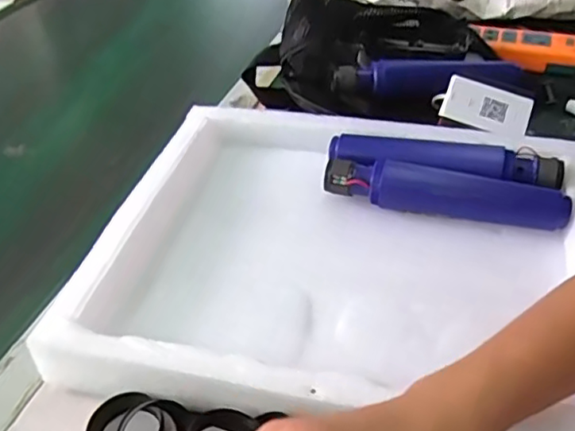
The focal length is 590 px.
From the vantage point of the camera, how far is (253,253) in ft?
1.51

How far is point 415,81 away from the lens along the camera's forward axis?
58.2 cm

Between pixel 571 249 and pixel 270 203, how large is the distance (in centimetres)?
23.9

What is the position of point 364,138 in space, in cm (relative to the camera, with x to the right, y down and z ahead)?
(6.7, -6.7, 52.0)

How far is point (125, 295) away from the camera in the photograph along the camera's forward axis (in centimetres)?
39.8

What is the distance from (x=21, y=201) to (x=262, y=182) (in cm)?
25.5

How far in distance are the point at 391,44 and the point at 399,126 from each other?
0.18m

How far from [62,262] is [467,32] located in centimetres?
49.6

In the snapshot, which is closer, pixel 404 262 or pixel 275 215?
pixel 404 262

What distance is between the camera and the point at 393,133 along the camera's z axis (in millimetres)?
518

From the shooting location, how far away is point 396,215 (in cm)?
47.4

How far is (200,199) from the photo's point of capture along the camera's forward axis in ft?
1.60

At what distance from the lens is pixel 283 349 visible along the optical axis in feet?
1.27

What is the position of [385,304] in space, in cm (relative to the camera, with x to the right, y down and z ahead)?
(6.8, 6.2, 40.8)

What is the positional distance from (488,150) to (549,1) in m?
0.37

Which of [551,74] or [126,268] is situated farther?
[551,74]

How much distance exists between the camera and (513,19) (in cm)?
76.5

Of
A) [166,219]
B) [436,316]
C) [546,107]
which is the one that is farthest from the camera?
[546,107]

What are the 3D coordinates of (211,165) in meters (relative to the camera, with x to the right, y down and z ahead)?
(-0.066, -0.043, 0.526)

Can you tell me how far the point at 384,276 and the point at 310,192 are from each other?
113mm

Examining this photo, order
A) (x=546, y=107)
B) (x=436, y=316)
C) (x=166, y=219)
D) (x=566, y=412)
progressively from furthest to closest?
1. (x=546, y=107)
2. (x=166, y=219)
3. (x=436, y=316)
4. (x=566, y=412)

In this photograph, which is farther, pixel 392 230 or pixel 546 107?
pixel 546 107

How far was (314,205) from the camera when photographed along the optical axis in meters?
0.49
